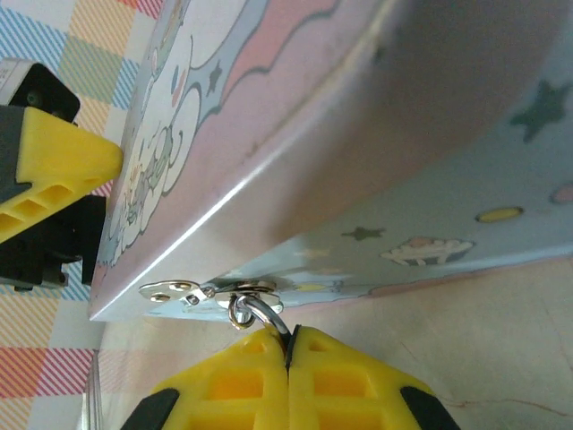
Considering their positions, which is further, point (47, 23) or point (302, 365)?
point (47, 23)

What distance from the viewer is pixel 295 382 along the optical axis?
0.215 ft

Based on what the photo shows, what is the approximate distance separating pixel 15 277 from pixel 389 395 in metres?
0.20

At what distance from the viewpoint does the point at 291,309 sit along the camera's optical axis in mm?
152

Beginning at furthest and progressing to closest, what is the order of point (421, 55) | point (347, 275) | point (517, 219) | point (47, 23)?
point (47, 23)
point (347, 275)
point (517, 219)
point (421, 55)

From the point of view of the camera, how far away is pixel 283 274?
0.288ft

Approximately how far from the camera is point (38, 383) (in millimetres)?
601

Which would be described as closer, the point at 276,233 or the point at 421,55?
the point at 421,55

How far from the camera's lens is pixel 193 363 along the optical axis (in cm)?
22.9

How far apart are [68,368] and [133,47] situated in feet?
1.92

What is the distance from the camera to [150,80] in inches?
5.13

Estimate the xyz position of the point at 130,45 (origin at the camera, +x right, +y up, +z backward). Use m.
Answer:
(-0.269, 0.302, -0.617)

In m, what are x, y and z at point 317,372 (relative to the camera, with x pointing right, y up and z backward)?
(0.007, -0.031, -0.071)

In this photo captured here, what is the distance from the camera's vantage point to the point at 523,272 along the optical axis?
3.11 inches

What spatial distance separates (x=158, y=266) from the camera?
7.8 centimetres

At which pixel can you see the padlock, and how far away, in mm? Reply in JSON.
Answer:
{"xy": [266, 310], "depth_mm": 93}

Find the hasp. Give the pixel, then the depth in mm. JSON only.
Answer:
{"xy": [184, 287], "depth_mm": 91}

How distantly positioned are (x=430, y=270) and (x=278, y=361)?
4.3 cm

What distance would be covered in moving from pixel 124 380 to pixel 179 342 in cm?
18.0
